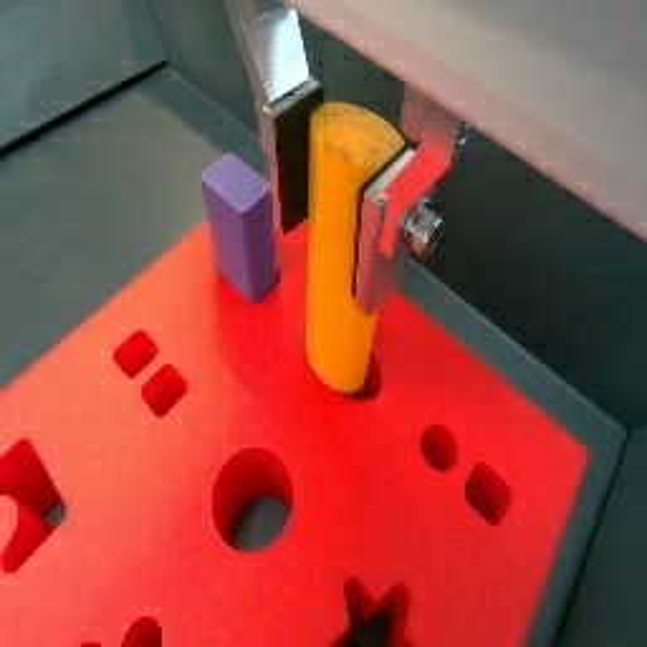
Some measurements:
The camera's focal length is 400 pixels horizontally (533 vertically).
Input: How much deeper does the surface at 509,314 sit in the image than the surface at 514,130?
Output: Roughly 0.205 m.
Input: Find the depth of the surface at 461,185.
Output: Roughly 0.268 m.
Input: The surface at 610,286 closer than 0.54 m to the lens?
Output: Yes.
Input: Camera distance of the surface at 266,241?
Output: Roughly 0.207 m.
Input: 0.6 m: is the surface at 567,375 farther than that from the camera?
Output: No.
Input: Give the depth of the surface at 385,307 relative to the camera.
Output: Roughly 0.225 m.
